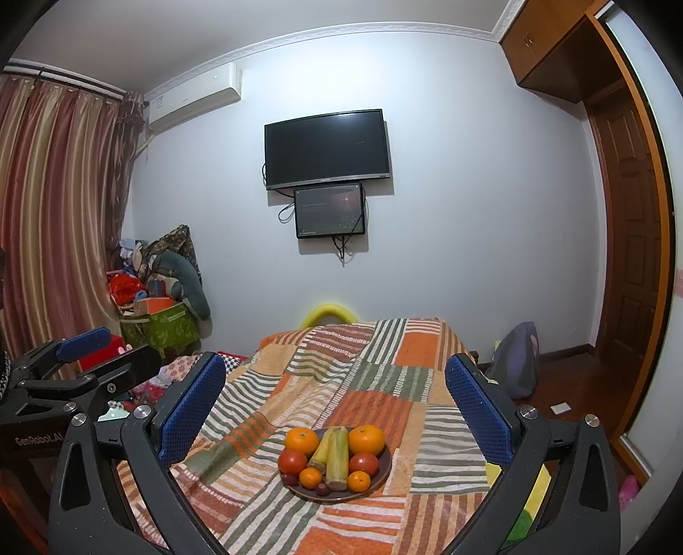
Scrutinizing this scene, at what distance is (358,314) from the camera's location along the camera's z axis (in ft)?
5.227

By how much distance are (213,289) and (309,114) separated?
4.397 feet

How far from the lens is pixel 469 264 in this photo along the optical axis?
1432mm

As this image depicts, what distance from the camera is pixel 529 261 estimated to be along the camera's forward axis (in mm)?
1356

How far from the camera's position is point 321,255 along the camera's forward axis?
1565mm

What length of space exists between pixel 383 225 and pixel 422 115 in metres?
0.752

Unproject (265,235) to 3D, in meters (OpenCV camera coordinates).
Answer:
(-0.428, -0.298, 1.595)

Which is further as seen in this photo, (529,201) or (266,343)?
(529,201)

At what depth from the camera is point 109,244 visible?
1477 mm

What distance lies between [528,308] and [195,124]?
2722 millimetres

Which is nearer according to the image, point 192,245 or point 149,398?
point 149,398

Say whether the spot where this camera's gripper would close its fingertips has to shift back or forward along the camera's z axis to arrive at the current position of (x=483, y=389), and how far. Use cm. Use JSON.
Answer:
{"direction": "back", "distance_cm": 4.9}

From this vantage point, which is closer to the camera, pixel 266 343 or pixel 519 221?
pixel 266 343

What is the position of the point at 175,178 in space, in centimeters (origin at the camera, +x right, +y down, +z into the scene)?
(-120.6, -79.2, 162.4)

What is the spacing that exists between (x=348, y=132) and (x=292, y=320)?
120.4cm

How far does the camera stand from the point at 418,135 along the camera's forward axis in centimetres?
134.0

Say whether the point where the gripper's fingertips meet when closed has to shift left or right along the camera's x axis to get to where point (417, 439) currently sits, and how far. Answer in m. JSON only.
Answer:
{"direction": "right", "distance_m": 0.155}

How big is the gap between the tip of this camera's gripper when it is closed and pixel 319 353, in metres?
0.649

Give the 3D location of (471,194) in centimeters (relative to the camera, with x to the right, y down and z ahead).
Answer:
(81.8, -52.7, 135.4)

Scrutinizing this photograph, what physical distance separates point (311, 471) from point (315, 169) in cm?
142.7

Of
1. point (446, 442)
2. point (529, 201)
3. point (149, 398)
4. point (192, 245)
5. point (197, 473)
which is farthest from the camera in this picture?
point (192, 245)

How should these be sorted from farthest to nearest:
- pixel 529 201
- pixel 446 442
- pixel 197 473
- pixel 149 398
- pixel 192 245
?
pixel 192 245 > pixel 529 201 > pixel 149 398 > pixel 446 442 > pixel 197 473

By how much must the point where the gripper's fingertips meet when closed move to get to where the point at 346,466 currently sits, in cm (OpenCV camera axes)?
(1.8, 24.6, 20.5)

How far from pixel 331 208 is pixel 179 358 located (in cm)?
113.4

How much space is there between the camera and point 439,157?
1.346 meters

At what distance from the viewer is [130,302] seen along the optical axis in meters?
1.379

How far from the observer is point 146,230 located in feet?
5.685
